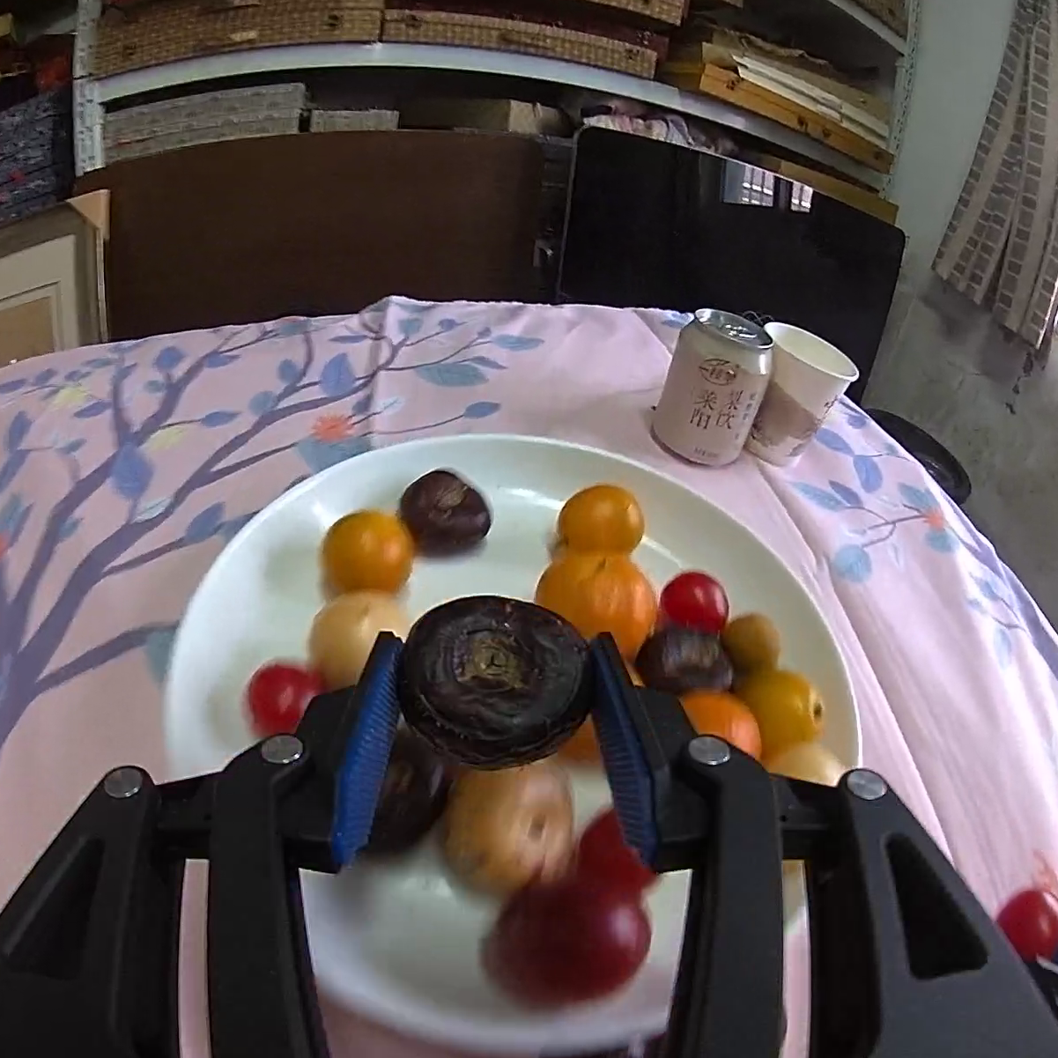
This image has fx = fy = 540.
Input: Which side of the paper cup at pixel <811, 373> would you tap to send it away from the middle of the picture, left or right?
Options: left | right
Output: left
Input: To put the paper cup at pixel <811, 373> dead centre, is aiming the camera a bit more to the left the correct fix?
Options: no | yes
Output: no
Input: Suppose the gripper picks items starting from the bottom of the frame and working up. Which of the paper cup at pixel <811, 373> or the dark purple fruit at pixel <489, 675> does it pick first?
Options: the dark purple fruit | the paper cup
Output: the dark purple fruit
